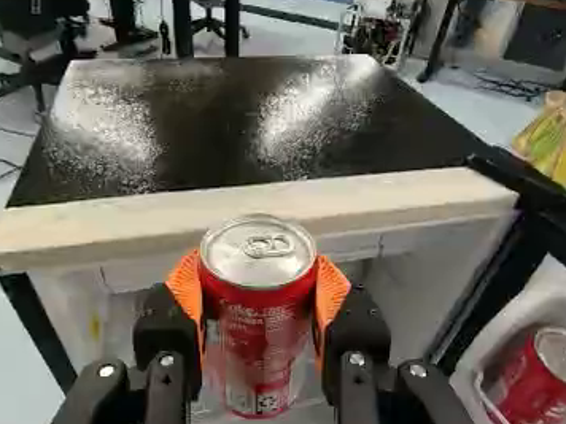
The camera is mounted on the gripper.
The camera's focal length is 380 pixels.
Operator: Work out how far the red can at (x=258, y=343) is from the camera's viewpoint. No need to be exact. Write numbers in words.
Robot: seventeen centimetres
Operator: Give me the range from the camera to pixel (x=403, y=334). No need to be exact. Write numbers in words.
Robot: fifty-six centimetres
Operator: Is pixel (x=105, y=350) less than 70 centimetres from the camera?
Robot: yes
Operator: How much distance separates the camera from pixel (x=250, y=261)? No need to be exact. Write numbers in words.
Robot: seventeen centimetres
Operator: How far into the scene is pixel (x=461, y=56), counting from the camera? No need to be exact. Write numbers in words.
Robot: three hundred sixteen centimetres
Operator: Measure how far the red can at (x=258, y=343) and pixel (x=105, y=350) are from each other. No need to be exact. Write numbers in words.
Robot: thirty-one centimetres
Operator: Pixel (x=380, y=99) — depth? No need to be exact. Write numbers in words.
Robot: fifty centimetres
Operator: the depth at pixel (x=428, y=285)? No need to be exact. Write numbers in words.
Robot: forty-nine centimetres
